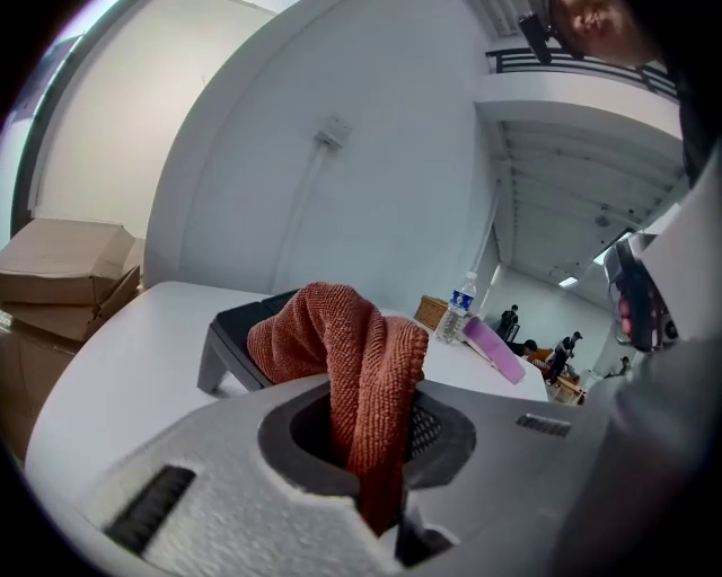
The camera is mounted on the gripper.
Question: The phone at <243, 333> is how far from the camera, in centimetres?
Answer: about 9.2 cm

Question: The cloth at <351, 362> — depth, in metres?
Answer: about 0.080 m

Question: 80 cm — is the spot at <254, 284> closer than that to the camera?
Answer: yes

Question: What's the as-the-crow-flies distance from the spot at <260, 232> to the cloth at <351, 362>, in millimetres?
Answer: about 446 mm

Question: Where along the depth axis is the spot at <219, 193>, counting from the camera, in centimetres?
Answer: about 29.4 cm

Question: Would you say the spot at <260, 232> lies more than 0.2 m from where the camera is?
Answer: yes

